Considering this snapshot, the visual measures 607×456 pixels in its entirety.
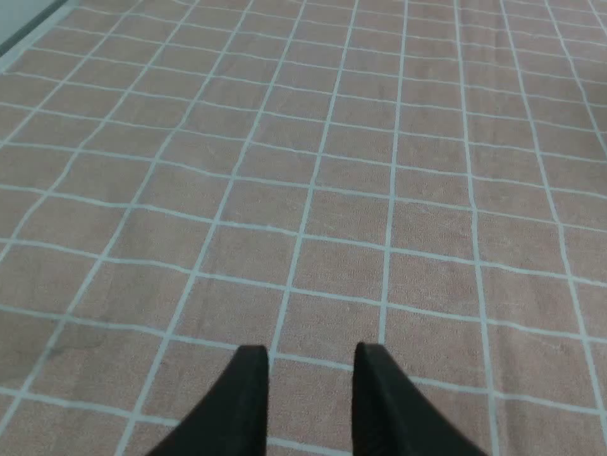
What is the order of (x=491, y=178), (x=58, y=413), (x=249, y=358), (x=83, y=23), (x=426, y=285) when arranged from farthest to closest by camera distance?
(x=83, y=23) > (x=491, y=178) > (x=426, y=285) > (x=58, y=413) > (x=249, y=358)

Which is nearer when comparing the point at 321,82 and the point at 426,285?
the point at 426,285

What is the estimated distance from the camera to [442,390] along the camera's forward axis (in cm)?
25.4

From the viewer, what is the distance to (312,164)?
0.37m

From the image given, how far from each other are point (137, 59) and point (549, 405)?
0.37 m

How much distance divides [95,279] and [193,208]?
7.1cm

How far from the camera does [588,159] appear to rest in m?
0.40

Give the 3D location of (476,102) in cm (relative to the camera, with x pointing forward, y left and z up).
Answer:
(44.3, -13.2, 9.6)

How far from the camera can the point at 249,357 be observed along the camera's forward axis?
0.11 meters

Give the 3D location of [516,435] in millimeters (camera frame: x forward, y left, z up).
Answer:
(241, -89, -87)

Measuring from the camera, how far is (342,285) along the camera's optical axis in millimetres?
295

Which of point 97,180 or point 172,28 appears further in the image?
point 172,28

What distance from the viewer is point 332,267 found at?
0.30 metres

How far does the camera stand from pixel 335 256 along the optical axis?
31.0 centimetres

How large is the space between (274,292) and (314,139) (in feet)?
0.46

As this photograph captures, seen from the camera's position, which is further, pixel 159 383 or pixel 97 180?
pixel 97 180

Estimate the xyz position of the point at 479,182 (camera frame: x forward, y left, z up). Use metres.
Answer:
(0.369, -0.112, 0.029)

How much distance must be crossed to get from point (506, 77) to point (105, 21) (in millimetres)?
341

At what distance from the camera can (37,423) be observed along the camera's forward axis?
0.23 metres

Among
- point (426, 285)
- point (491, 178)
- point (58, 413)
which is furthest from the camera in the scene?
point (491, 178)

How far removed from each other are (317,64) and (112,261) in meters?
0.26

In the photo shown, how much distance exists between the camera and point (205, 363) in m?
0.25

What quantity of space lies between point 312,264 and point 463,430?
4.33 inches
